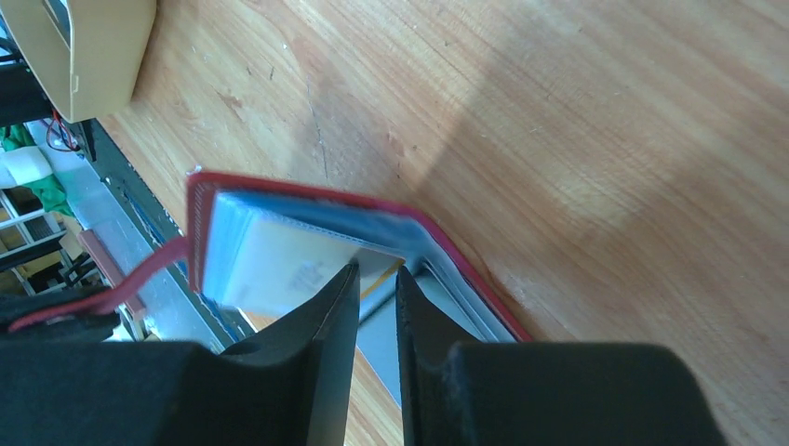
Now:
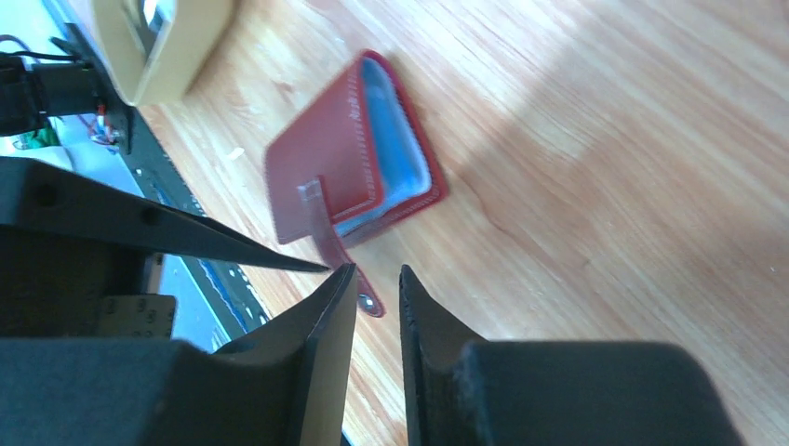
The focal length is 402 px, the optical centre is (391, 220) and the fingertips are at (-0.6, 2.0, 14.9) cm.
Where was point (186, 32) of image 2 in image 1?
[102, 38]
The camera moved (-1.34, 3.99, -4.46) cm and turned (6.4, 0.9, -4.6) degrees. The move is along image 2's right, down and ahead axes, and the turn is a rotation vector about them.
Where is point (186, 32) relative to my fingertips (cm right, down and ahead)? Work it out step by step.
Match in image 1: (102, 38)
Lens distortion: small
With the camera's turn undone = (102, 38) rotated by (-6.4, -0.9, 4.6) degrees = (119, 66)
Parallax in x = 119 − 186 = -67 px
Pixels from centre = 119 − 391 = -272 px
Depth = (focal length × move right − pixels from centre × move ahead) ÷ parallax = (402 × (-1.34) − (-272) × (-4.46)) ÷ (-67) = (-538.68 − 1213.12) ÷ (-67) = -1751.8 ÷ (-67) = 26.1 cm
Right of the camera ≈ -13.5 cm
Down from the camera ≈ -12.4 cm
Offset = (right, down, depth) − fingertips = (-13.5, -12.4, 26.1) − (-0.6, 2.0, 14.9) = (-12.9, -14.4, 11.2) cm
If I closed now, would that point be between the fingertips? no
